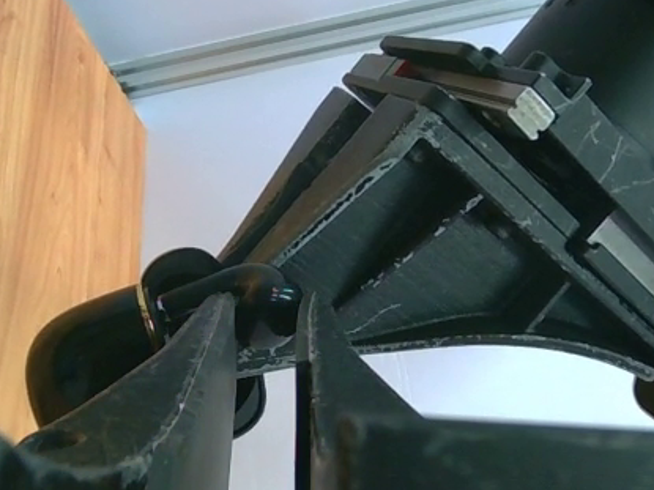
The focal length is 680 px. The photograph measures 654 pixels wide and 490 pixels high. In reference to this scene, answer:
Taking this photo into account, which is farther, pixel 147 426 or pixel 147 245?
pixel 147 245

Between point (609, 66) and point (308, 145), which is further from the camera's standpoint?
point (308, 145)

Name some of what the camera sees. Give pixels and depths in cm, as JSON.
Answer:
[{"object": "small glossy black earbud", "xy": [259, 289], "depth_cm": 14.1}]

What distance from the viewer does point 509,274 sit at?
17.1cm

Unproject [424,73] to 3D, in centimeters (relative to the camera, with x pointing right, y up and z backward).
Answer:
(2.3, 4.1, -16.1)

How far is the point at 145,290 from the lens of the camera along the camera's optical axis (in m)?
0.14

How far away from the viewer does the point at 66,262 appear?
0.52m

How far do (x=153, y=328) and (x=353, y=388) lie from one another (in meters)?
0.06

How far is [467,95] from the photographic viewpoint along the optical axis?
142mm

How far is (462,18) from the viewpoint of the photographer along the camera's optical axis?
0.74 m

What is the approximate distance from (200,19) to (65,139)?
0.24m

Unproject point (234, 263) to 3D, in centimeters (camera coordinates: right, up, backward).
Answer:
(-2.4, -0.5, -17.2)

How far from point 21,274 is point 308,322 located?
0.38m

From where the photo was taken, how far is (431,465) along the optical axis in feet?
0.11

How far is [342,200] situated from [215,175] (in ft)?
1.92

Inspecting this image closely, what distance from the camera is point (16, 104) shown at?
475 mm

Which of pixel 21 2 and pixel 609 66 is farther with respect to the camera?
pixel 21 2

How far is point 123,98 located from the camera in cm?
70.3
